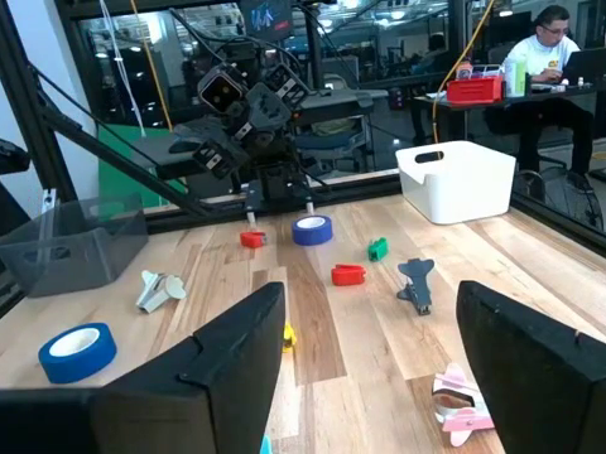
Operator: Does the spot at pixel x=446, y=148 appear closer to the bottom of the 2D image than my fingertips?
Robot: No.
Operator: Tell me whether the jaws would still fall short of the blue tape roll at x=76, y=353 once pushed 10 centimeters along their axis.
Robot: Yes.
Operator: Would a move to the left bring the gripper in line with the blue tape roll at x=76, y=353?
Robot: Yes.
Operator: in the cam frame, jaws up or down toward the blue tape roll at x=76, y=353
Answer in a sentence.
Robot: Shift down, then it points at the blue tape roll at x=76, y=353.
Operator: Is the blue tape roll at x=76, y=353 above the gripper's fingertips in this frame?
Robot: No.
